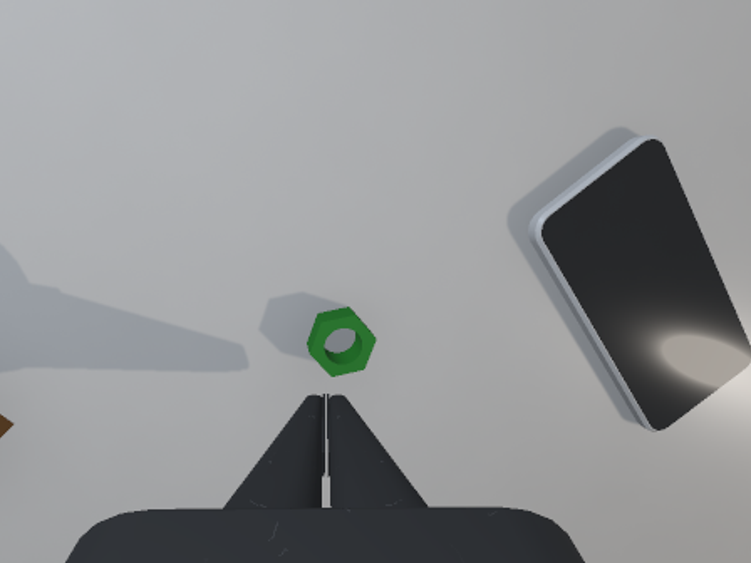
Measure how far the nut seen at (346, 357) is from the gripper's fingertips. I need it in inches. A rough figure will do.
About 1 inch
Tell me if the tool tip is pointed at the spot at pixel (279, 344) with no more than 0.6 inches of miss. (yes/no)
No
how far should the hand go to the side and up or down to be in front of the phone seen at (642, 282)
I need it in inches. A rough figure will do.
Right by 6 inches and up by 1 inch
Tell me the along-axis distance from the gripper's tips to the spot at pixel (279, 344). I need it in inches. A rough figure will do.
About 1 inch
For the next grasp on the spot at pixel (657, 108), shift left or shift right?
Right
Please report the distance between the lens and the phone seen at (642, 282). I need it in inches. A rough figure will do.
About 8 inches
